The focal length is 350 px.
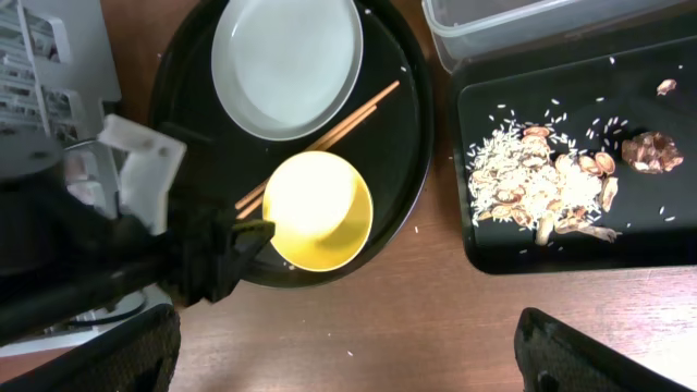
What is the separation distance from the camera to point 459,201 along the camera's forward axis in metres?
0.353

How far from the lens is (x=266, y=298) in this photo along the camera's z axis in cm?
43.6

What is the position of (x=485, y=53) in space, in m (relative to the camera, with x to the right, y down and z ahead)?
(0.127, -0.129, 0.321)

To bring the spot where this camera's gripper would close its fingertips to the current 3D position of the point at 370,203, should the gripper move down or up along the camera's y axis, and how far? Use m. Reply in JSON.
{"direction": "up", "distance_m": 0.027}

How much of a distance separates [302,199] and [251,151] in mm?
94

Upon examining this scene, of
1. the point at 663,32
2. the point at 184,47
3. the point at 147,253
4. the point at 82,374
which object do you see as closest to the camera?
the point at 82,374

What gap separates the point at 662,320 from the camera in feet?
0.996

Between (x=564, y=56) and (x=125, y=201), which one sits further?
(x=564, y=56)

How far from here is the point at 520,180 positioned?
328mm

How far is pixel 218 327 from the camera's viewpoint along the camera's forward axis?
463mm

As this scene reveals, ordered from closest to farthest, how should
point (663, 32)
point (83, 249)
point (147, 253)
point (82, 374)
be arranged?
point (82, 374), point (83, 249), point (147, 253), point (663, 32)

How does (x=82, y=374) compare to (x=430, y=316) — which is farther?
(x=430, y=316)

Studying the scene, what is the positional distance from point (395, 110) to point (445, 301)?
0.203 metres

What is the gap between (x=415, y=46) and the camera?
34.4 cm

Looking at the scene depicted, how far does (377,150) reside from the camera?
376mm

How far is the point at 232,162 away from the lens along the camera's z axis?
0.439m

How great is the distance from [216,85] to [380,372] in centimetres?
38.1

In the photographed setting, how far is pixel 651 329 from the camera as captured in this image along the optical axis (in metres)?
0.306

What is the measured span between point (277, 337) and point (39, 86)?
1.329ft

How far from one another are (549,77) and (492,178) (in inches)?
4.04

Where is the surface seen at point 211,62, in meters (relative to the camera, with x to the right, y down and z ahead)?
(-0.159, -0.157, 0.418)

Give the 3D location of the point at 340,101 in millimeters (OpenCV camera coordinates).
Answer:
(-6, -100, 377)

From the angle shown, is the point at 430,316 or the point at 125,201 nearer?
the point at 125,201

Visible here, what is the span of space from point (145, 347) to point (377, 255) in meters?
0.317

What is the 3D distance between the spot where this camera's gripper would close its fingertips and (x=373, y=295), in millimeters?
305

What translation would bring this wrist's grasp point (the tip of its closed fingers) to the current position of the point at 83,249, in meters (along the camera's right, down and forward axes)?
(-0.164, -0.001, 0.124)

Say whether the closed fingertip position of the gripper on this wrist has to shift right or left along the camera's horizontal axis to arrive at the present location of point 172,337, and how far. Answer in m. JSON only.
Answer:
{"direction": "left", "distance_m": 0.045}
